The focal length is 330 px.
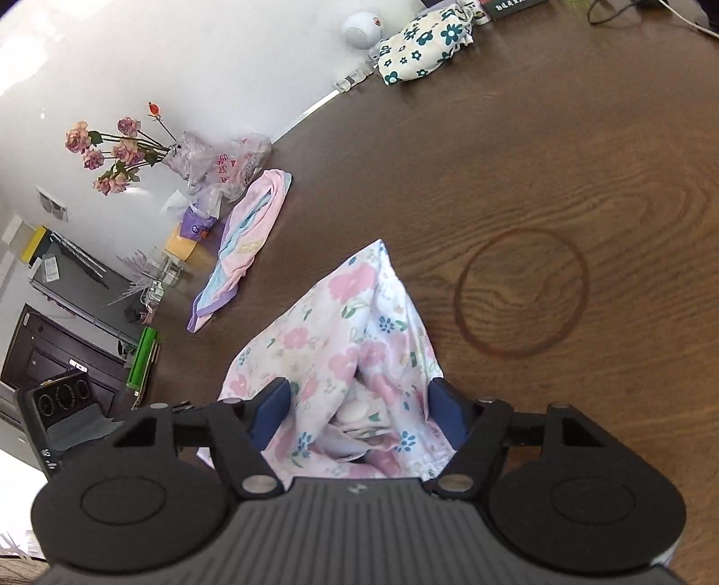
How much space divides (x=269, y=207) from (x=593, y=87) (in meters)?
0.449

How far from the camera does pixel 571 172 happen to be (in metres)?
0.165

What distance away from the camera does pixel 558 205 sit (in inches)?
6.42

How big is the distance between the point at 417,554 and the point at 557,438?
0.154 feet

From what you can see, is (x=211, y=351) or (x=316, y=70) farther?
(x=316, y=70)

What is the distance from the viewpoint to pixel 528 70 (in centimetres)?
23.7

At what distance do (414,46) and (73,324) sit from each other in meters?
4.654

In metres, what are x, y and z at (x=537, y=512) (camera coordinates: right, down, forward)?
(0.031, 0.036, 0.044)

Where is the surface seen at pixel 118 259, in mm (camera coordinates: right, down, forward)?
(-1969, -372, 2207)

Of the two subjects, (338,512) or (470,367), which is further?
(470,367)

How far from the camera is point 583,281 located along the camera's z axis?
0.136 m

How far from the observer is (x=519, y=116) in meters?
0.218

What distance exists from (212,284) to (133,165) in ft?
2.515

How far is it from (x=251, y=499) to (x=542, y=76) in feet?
1.145

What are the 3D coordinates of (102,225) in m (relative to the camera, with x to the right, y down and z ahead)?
(-1.725, -0.534, 1.715)

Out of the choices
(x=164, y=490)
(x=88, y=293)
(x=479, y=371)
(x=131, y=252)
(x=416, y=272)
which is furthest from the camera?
(x=88, y=293)

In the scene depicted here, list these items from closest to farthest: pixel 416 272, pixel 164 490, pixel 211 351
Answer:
pixel 164 490, pixel 416 272, pixel 211 351

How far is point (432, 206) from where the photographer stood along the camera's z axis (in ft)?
0.784

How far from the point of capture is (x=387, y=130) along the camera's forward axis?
36.5cm

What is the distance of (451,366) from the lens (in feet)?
0.552

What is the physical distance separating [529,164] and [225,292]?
15.13 inches

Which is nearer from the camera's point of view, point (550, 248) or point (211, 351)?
point (550, 248)

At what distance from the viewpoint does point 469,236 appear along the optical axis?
0.201m
